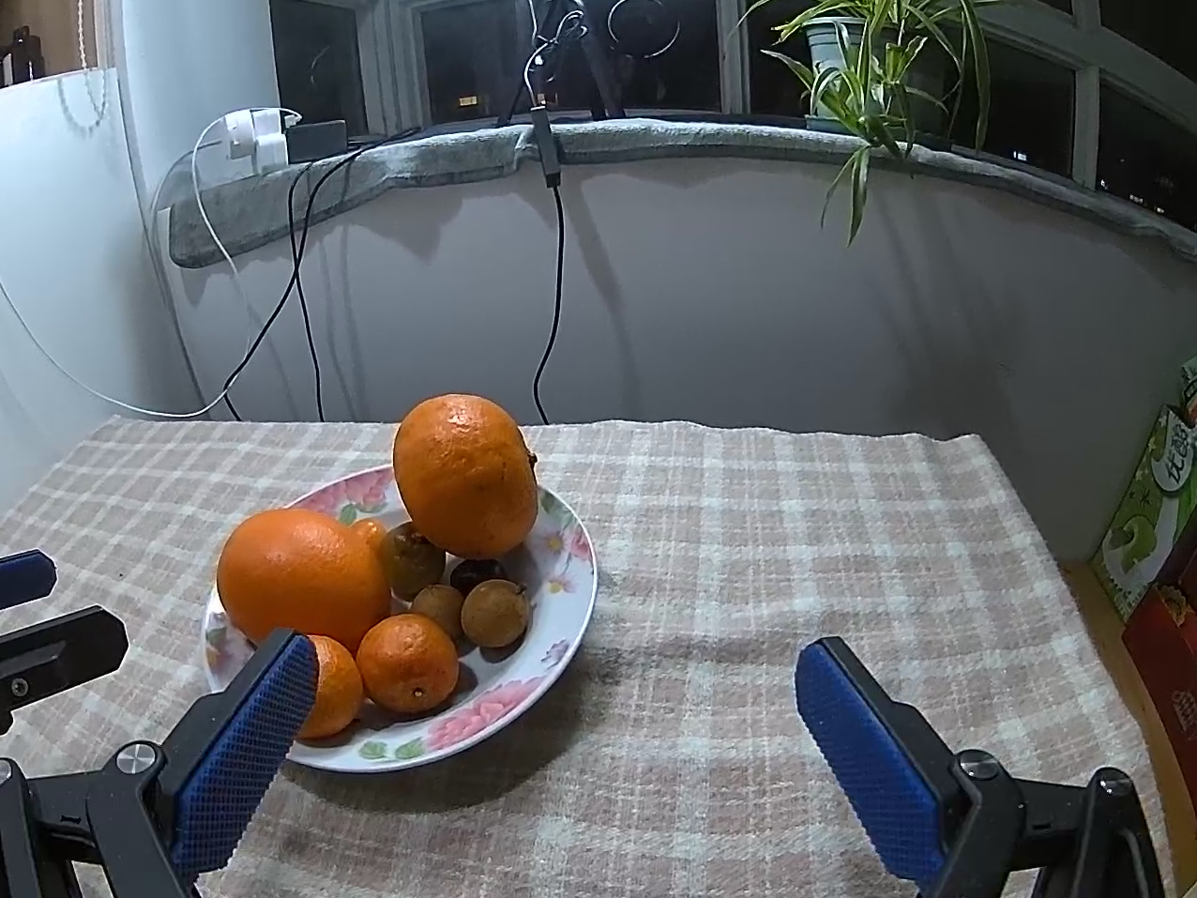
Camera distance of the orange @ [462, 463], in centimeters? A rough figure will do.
22 centimeters, roughly.
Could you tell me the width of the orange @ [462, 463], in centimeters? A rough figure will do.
The orange @ [462, 463]: about 5 centimeters.
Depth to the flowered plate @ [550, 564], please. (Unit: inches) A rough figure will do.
Roughly 10 inches.
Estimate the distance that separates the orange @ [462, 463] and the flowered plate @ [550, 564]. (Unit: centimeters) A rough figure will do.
Estimated: 6 centimeters.
